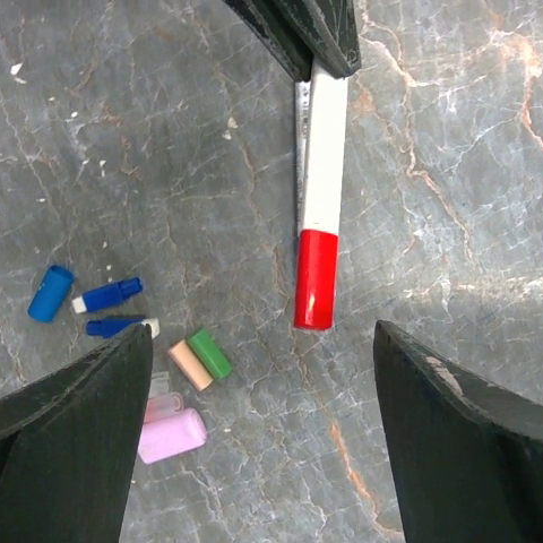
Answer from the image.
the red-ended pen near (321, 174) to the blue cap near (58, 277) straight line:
7.5 inches.
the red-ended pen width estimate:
0.5 inches.
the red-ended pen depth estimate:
6.0 inches.
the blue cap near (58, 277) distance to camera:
11.0 inches.
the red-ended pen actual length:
3.2 inches.
